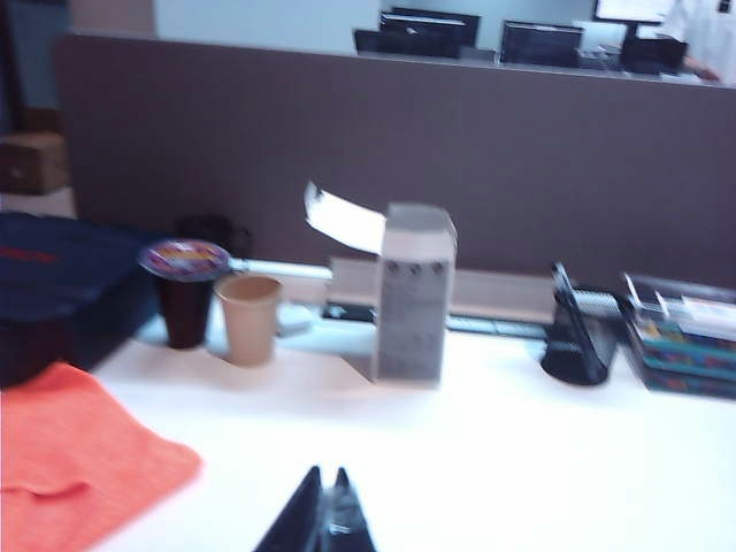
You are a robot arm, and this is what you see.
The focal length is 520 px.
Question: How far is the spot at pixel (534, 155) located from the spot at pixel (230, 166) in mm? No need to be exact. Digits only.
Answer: 444

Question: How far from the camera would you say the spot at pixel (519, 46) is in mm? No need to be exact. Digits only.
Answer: 3028

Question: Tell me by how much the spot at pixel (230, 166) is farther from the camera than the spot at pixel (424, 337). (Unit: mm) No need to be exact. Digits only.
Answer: 208

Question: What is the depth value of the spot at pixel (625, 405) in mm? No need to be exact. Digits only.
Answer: 599

